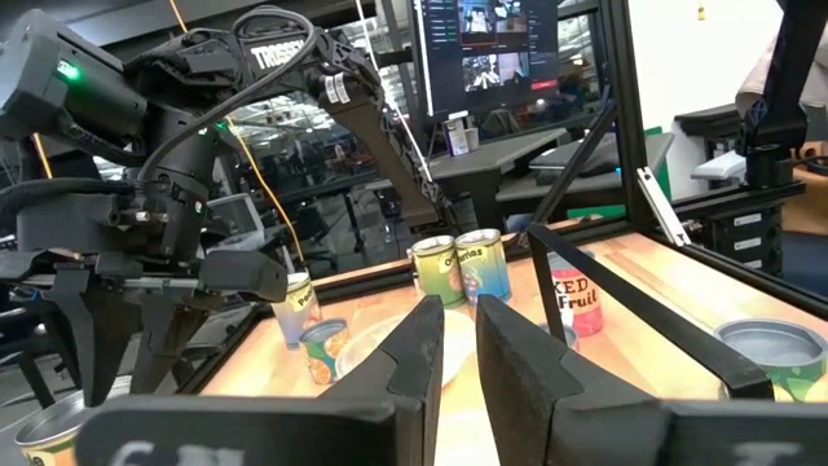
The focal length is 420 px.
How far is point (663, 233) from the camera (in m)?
0.71
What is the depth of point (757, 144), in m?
0.70
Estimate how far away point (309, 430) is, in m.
0.04
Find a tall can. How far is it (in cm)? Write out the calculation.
Position in the image: (481, 256)
Edges: (462, 271), (505, 262)
Size in the image = √((505 − 462)² + (271 − 262)²) = 44 px
True size ≈ 6.3 cm
Distance from the camera = focal length × true size / size in the image = 420 × 6.3 / 44 = 60.1 cm
